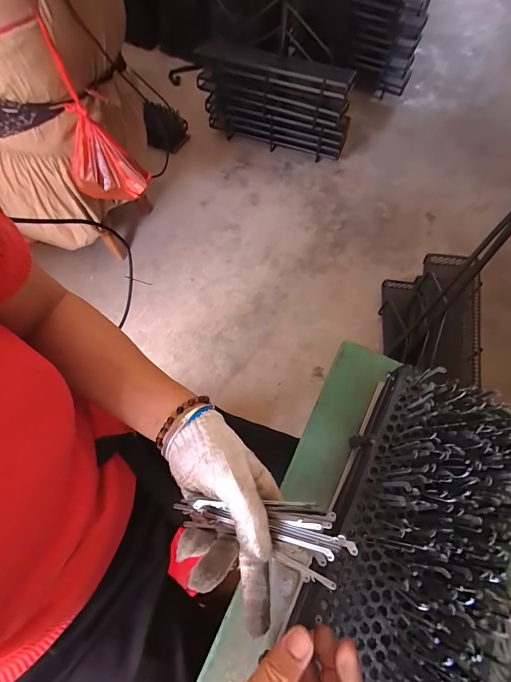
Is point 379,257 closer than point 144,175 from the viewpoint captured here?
No

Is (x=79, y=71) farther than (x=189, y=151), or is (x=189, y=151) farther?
(x=189, y=151)

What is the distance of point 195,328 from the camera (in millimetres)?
1185

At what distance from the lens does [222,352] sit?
113.5cm

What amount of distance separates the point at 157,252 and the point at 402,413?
1.215m

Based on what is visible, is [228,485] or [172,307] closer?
[228,485]

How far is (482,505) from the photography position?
0.268 m

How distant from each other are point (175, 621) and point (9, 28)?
1.032 m

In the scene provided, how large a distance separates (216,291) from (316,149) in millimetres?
843

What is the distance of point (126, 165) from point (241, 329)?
582 mm

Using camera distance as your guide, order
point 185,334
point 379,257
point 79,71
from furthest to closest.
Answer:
point 379,257 → point 185,334 → point 79,71

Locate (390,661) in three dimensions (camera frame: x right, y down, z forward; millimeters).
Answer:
(106, 252, 249)

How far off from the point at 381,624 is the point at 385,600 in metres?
0.017

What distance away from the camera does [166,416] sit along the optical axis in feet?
0.977

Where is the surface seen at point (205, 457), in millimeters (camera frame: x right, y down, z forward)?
(-40, 94, 264)

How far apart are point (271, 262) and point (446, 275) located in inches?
24.26

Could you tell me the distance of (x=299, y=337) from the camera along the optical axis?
1.156 meters

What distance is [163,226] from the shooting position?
4.451 feet

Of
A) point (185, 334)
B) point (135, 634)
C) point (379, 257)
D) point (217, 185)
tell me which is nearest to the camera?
point (135, 634)

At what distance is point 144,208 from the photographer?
1.397 m

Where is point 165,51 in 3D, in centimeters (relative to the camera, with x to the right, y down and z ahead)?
(-49.9, -160.0, 191.5)

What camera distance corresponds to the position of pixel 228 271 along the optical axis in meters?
1.287

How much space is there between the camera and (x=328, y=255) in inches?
51.20
